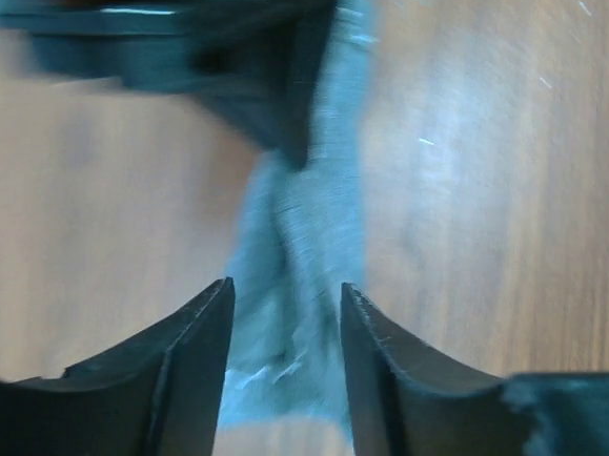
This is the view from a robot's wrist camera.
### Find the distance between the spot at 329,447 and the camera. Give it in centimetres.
25.0 centimetres.

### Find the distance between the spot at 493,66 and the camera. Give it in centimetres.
24.1 centimetres.

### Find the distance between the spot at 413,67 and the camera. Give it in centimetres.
24.4 centimetres.

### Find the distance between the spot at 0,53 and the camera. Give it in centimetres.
25.7 centimetres.

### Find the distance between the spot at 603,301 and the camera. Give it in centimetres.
24.0 centimetres.

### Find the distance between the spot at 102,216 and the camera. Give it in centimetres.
25.6 centimetres.

